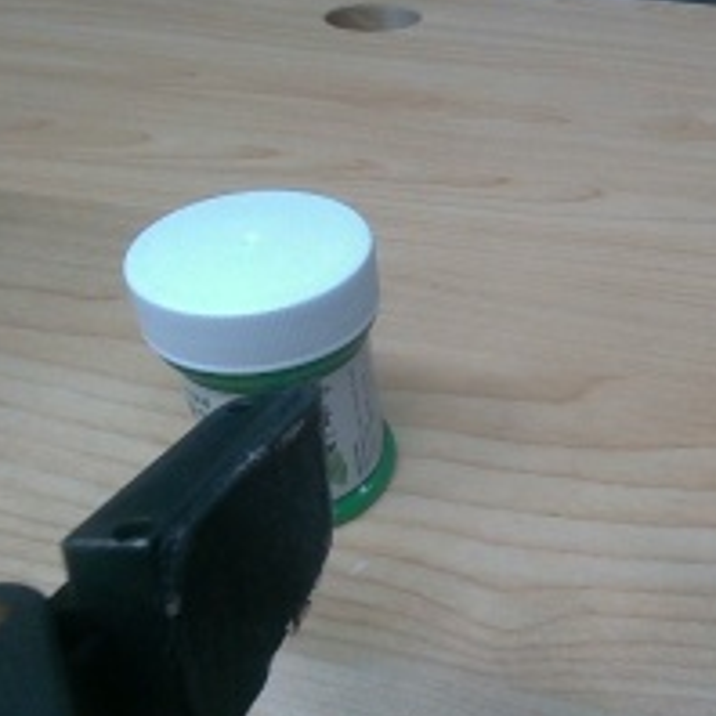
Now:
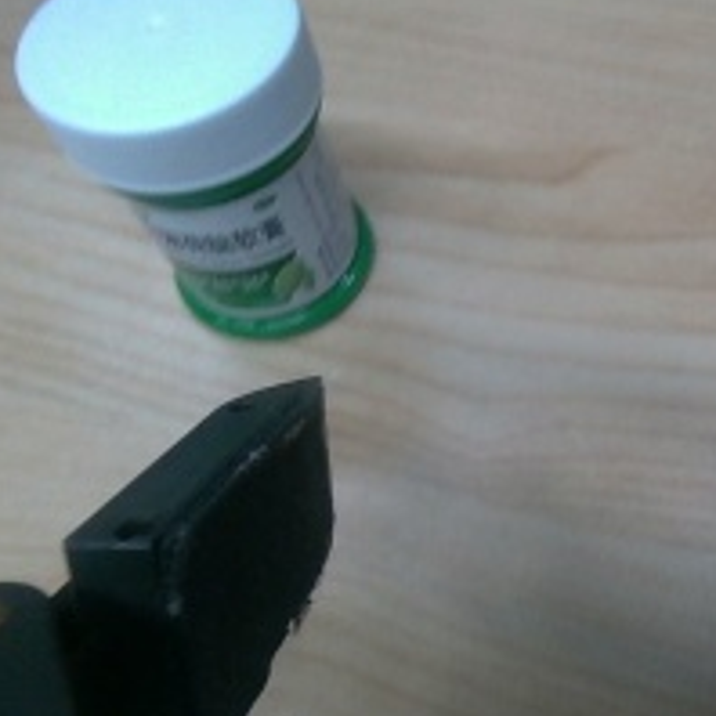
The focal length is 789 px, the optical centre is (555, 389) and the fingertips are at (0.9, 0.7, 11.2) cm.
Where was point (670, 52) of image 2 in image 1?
[650, 303]
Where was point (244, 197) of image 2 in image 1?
[301, 383]
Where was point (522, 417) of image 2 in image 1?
[545, 605]
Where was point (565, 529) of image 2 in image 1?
[596, 712]
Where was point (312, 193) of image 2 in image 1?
[359, 390]
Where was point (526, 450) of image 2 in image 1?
[551, 635]
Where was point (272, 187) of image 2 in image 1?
[327, 379]
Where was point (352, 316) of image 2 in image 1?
[375, 514]
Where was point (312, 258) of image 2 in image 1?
[348, 452]
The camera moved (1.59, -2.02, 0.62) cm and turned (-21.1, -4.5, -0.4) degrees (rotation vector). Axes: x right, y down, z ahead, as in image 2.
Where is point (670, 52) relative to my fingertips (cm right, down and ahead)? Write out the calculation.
In image 1: (650, 303)
Lens distortion: small
With the camera's turn undone = (650, 303) rotated by (21.1, 4.5, 0.4) degrees = (731, -21)
Disparity in y = -21 - 52 = -73 px
Pixels from centre = -21 - 389 = -410 px
Depth = (focal length × move down - pixels from centre × move ahead) / disparity = (789 × (-2.02) - (-410) × 0.62) / (-73) = (-1593.78 - (-254.2)) / (-73) = -1339.58 / (-73) = 18.4 cm
Right of the camera = (x - centre x) × depth / focal length = (670 - 555) × 18.4 / 789 = 2.7 cm
Down from the camera = (y - centre y) × depth / focal length = (52 - 389) × 18.4 / 789 = -7.9 cm
Offset = (right, down, depth) - fingertips = (2.7, -7.9, 18.4) - (0.9, 0.7, 11.2) = (1.8, -8.6, 7.2) cm
Would the fingertips close on that exact spot? no
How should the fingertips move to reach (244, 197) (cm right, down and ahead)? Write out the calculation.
In image 1: (301, 383)
Lens distortion: small
With the camera's turn undone = (301, 383) rotated by (21.1, 4.5, 0.4) degrees = (353, 79)
Disparity in y = 79 - 197 = -118 px
Pixels from centre = 79 - 389 = -310 px
Depth = (focal length × move down - pixels from centre × move ahead) / disparity = (789 × (-2.02) - (-310) × 0.62) / (-118) = (-1593.78 - (-192.2)) / (-118) = -1401.58 / (-118) = 11.9 cm
Right of the camera = (x - centre x) × depth / focal length = (244 - 555) × 11.9 / 789 = -4.7 cm
Down from the camera = (y - centre y) × depth / focal length = (197 - 389) × 11.9 / 789 = -2.9 cm
Offset = (right, down, depth) - fingertips = (-4.7, -2.9, 11.9) - (0.9, 0.7, 11.2) = (-5.6, -3.6, 0.7) cm
Would the fingertips close on that exact spot? no
